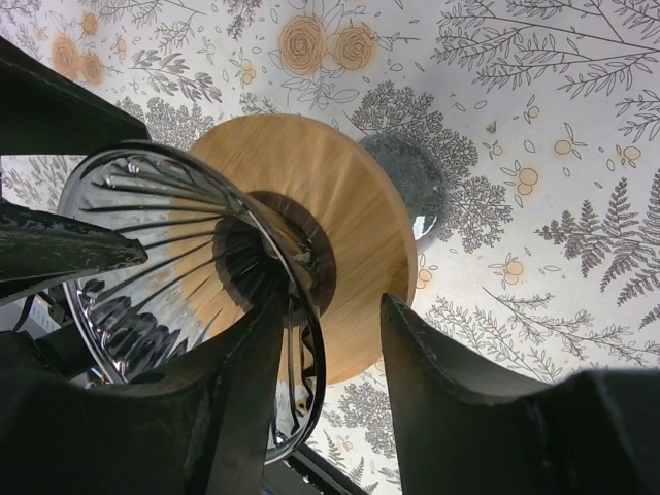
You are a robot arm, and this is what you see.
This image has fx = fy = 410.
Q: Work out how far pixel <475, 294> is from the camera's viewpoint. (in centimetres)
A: Looks like 28.3 cm.
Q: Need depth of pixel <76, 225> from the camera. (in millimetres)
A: About 119 mm from the camera.
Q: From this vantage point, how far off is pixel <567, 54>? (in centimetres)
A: Estimated at 21.9 cm.
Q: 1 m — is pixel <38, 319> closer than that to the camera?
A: Yes.
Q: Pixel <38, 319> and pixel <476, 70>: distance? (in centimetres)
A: Roughly 66.5 cm in a straight line.
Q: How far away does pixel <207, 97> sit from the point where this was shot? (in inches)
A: It's 13.3 in away.
